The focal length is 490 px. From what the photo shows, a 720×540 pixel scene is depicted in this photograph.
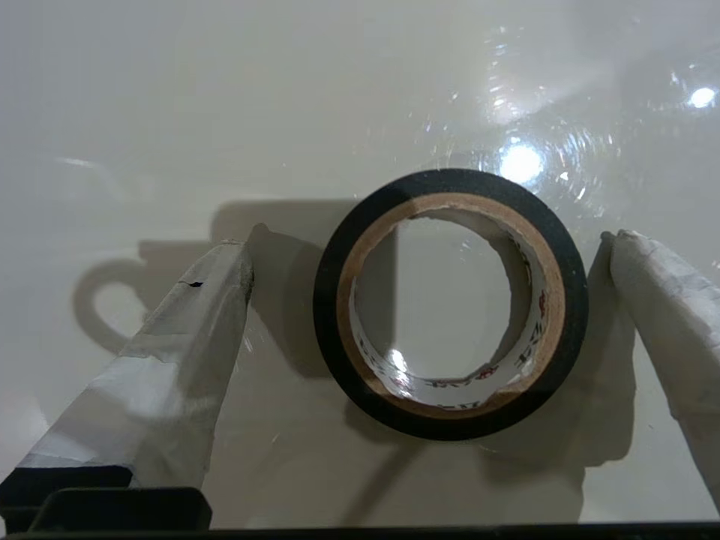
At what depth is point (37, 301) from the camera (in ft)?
0.505

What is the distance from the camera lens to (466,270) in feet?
0.384

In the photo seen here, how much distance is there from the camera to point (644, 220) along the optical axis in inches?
4.43

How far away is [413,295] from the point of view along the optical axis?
4.60 inches

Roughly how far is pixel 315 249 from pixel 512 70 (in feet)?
0.207

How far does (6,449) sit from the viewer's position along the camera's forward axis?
0.509 feet

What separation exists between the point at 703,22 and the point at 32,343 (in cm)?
22.0

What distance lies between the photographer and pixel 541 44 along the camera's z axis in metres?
0.121

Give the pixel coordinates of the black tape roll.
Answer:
[448, 421]

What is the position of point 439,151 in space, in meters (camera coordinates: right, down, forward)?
(0.019, -0.028, 0.115)

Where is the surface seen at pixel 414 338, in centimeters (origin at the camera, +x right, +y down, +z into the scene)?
(1.3, 1.6, 11.6)

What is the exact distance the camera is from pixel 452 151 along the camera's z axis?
0.377 ft

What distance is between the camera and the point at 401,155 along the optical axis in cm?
11.7

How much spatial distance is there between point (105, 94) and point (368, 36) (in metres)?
0.079

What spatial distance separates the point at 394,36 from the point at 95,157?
0.311 ft
